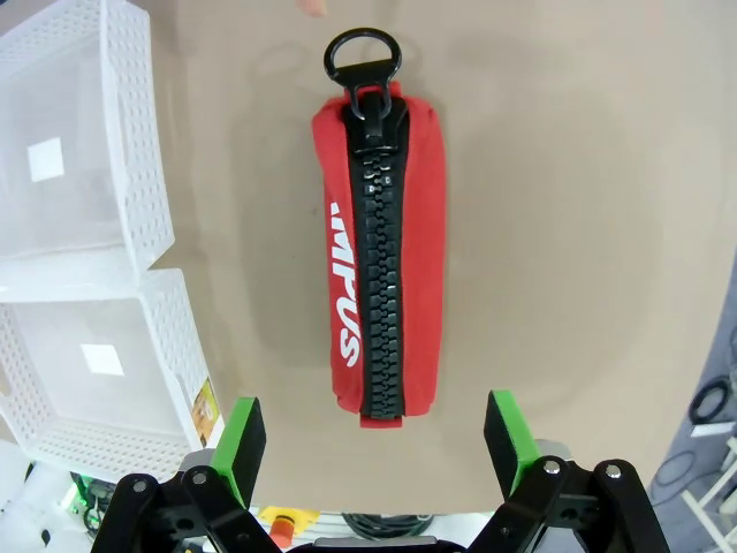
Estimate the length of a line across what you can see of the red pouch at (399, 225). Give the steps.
Physical size ≈ 7.9 cm
Endpoints: (327, 231), (444, 222)
Apparent size = √((444 - 327)² + (231 - 222)²) = 117 px
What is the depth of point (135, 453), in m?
0.372
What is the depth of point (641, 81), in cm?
23.9
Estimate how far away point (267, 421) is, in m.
0.377
